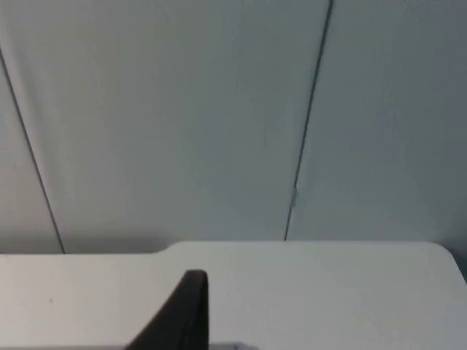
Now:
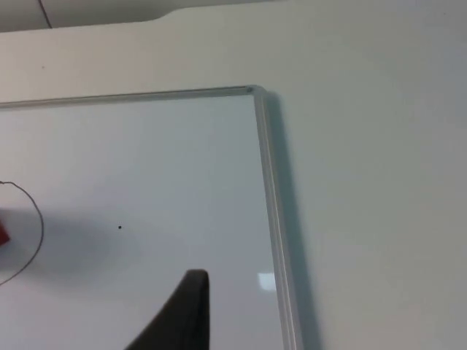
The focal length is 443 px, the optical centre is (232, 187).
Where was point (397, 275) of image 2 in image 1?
out of view
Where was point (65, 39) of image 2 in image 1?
[76, 268]
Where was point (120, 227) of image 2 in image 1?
out of view
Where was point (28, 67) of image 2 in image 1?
[39, 302]
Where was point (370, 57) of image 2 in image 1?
[346, 320]
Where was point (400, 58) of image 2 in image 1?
[372, 325]
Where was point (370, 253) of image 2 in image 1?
out of view
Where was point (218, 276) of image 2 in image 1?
out of view
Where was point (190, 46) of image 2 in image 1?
hidden
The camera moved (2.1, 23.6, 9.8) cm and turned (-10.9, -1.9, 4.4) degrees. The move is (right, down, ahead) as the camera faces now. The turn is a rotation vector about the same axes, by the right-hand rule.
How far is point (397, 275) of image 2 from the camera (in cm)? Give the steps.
Same point in image 1: out of view, so can't triangulate
Depth ≈ 40.5 cm
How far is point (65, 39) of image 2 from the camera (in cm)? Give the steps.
Same point in image 1: (76, 268)
Lens distortion: small
Without the rotation = (76, 268) rotated by (10.9, 1.9, -4.4) degrees = (98, 193)
Parallax in y = 193 - 39 = 154 px
Pixels from centre = 193 - 187 = 6 px
Depth = (focal length · move down - pixels from centre · move ahead) / parallax = (443 · 23.6 - 6 · 9.8) / 154 = (10454.8 - 58.8) / 154 = 10396 / 154 = 67.5 cm
